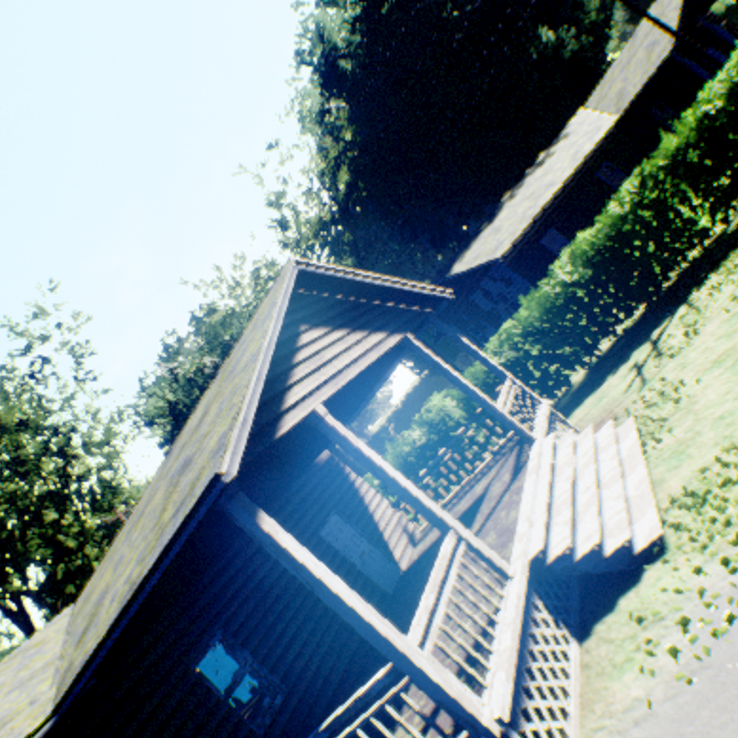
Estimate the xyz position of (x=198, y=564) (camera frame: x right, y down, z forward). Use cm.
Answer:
(-278, 315, 956)

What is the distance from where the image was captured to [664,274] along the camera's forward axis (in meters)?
17.1

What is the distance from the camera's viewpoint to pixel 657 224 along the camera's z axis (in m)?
16.8

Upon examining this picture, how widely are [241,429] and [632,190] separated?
50.3ft

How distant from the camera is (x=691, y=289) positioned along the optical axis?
1554 cm

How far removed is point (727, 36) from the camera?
28211 mm

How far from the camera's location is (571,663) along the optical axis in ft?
24.6

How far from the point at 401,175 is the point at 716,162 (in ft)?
111

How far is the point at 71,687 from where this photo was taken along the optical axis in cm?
668

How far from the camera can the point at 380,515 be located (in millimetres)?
16383

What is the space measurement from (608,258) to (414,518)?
1034cm

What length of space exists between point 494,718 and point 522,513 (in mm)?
4285

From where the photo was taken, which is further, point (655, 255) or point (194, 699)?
point (655, 255)

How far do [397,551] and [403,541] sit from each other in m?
0.50

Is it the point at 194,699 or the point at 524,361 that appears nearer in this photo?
the point at 194,699

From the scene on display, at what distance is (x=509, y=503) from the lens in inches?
442

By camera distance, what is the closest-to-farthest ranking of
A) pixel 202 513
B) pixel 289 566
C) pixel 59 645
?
pixel 202 513 → pixel 289 566 → pixel 59 645

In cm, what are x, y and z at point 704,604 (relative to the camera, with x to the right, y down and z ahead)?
(329, 234, 628)

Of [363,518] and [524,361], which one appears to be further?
[524,361]

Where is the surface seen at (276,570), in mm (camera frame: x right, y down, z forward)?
(-1996, 4227, 12579)

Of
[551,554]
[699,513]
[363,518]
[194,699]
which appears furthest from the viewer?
[363,518]

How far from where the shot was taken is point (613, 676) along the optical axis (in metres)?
6.77

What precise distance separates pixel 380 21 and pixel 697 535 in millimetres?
46200
